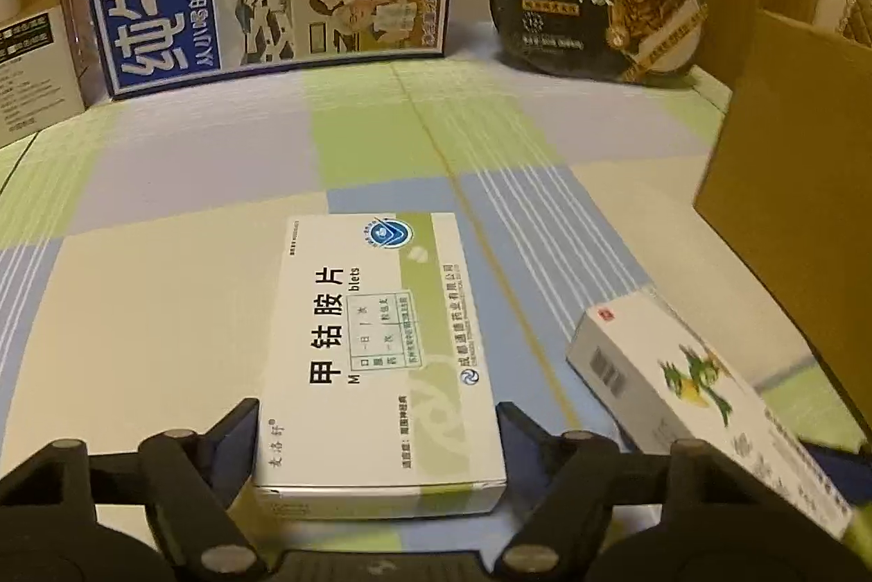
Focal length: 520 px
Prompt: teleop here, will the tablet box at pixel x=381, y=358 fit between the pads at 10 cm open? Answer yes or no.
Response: Yes

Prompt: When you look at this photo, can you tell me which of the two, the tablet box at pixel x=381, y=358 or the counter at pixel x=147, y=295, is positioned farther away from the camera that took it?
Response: The counter

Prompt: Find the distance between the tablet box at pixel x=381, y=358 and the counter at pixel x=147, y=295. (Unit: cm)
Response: 12.2 cm

